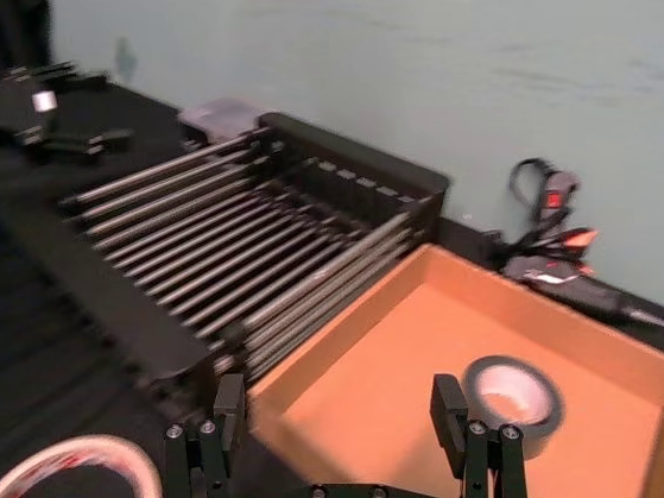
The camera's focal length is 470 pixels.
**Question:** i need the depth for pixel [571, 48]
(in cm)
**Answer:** Estimated at 36.1cm.

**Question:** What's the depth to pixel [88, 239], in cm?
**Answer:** Looks like 37.3cm.

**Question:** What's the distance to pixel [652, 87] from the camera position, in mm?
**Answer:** The camera is 340mm from pixel [652, 87].

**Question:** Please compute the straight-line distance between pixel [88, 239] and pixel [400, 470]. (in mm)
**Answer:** I get 292mm.

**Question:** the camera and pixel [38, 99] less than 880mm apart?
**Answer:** yes

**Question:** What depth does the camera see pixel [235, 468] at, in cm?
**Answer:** 26.7cm from the camera.

